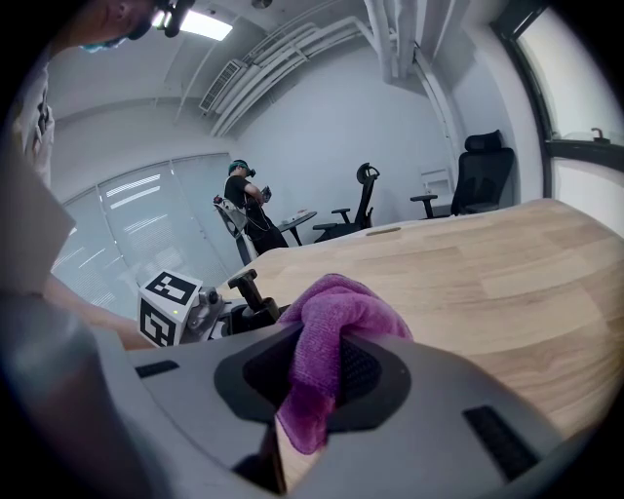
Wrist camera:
range to the cloth @ (331, 335) (centimetres): 8
Euclidean the dispenser @ (248, 298)–the cloth @ (331, 335) (centimetres): 14
the spot at (435, 204) to the spot at (414, 254) dist (centimetres): 147
the dispenser @ (248, 298) range from camera (centimetres): 17
